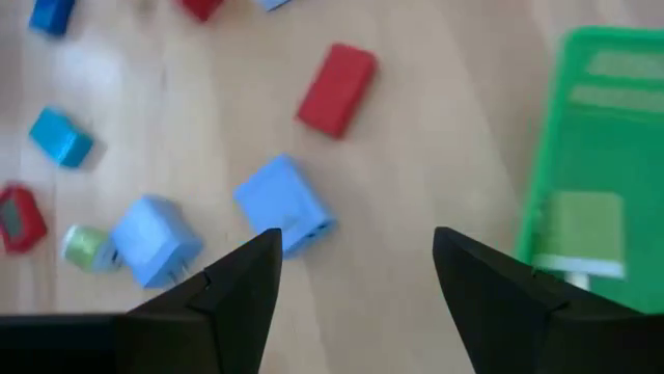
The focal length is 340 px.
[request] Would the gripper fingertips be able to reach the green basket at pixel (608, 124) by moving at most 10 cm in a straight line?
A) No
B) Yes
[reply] A
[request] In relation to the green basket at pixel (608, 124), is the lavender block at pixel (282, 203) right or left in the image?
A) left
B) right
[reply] A
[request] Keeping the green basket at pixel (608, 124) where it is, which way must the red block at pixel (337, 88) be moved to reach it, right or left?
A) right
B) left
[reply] A
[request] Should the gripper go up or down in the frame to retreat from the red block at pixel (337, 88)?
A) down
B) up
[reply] A
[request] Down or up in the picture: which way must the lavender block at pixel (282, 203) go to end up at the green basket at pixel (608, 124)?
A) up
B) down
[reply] A
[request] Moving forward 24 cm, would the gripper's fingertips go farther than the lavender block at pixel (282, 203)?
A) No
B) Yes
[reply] B
